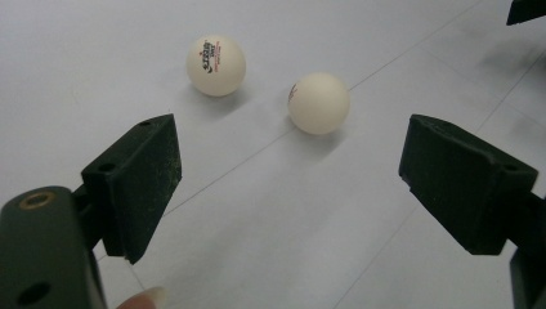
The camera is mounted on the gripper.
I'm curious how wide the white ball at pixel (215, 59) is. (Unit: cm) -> 3.7 cm
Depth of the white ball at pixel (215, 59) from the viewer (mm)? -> 170 mm
